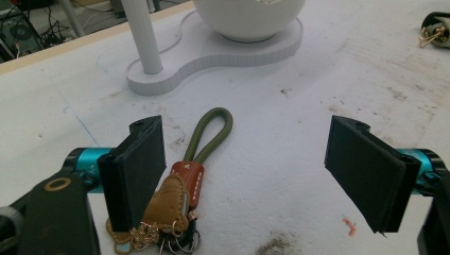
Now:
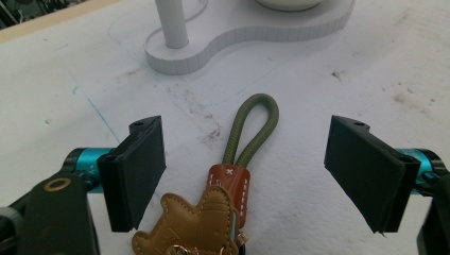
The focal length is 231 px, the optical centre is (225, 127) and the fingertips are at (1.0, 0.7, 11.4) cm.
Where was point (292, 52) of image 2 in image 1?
[249, 75]
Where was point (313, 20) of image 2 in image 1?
[268, 49]
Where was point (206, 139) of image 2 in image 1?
[172, 145]
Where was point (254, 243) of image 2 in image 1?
[205, 222]
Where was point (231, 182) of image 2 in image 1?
[188, 174]
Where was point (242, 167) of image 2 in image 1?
[198, 163]
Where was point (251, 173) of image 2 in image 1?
[206, 169]
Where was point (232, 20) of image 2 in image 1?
[200, 51]
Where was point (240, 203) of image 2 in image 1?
[194, 190]
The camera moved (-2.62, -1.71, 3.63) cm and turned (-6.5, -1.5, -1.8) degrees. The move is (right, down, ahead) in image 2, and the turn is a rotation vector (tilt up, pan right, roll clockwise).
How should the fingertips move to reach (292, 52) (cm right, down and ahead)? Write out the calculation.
Same point in image 1: (249, 75)
Lens distortion: small
Corrected for the turn = (249, 75) rotated by (6.5, 1.5, 1.8) degrees = (258, 47)
Disparity in x = 258 - 292 = -34 px
Pixels from centre = 258 - 225 = 33 px
Depth = (focal length * move right - pixels from centre * move ahead) / disparity = (231 * (-2.62) - 33 * 3.63) / (-34) = (-605.22 - 119.79) / (-34) = -725.01 / (-34) = 21.3 cm
Right of the camera = (x - centre x) * depth / focal length = (292 - 225) * 21.3 / 231 = 6.2 cm
Down from the camera = (y - centre y) * depth / focal length = (52 - 127) * 21.3 / 231 = -6.9 cm
From the fingertips = (right, down, depth) - fingertips = (6.2, -6.9, 21.3) - (1.0, 0.7, 11.4) = (5.2, -7.6, 9.9) cm
If I closed now, would that point be between the fingertips? no
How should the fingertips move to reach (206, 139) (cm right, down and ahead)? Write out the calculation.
Same point in image 1: (172, 145)
Lens distortion: small
Corrected for the turn = (172, 145) rotated by (6.5, 1.5, 1.8) degrees = (178, 117)
Disparity in x = 178 - 206 = -28 px
Pixels from centre = 178 - 225 = -47 px
Depth = (focal length * move right - pixels from centre * move ahead) / disparity = (231 * (-2.62) - (-47) * 3.63) / (-28) = (-605.22 - (-170.61)) / (-28) = -434.61 / (-28) = 15.5 cm
Right of the camera = (x - centre x) * depth / focal length = (206 - 225) * 15.5 / 231 = -1.3 cm
Down from the camera = (y - centre y) * depth / focal length = (139 - 127) * 15.5 / 231 = 0.8 cm
From the fingertips = (right, down, depth) - fingertips = (-1.3, 0.8, 15.5) - (1.0, 0.7, 11.4) = (-2.3, 0.1, 4.1) cm
If I closed now, would that point be between the fingertips? no
